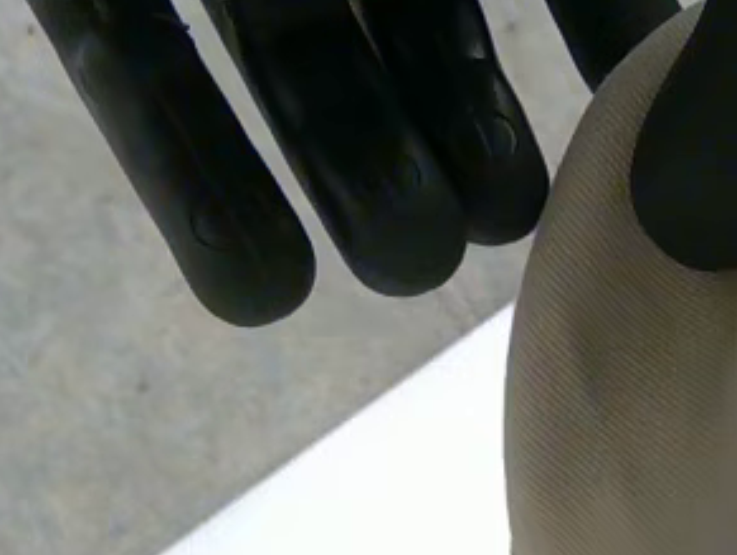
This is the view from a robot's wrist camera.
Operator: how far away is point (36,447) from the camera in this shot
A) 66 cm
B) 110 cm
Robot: A
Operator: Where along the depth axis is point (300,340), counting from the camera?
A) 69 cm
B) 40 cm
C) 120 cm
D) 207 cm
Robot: A
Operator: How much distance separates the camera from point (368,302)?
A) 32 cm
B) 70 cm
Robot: B
